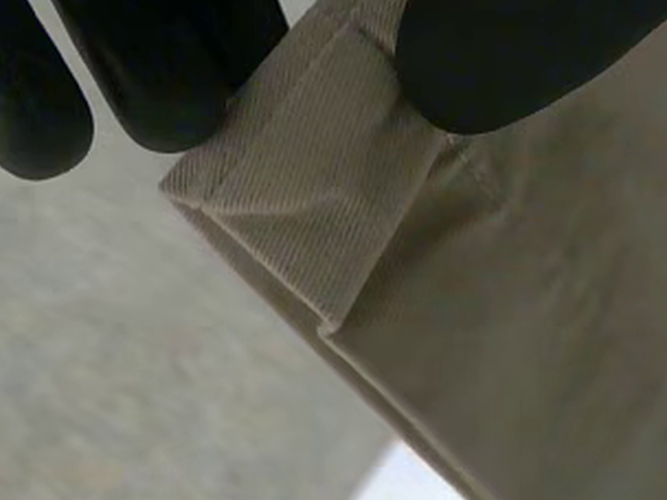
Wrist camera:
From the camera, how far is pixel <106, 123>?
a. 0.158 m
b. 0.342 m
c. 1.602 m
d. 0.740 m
d.
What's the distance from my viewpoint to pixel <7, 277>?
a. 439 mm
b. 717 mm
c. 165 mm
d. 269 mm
b.
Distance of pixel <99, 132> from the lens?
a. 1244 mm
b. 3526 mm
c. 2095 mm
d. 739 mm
d.
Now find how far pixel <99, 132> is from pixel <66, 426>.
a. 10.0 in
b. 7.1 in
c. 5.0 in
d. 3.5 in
a.
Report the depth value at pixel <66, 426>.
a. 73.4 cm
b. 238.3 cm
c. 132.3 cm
a.
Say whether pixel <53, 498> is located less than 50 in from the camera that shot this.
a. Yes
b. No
a.
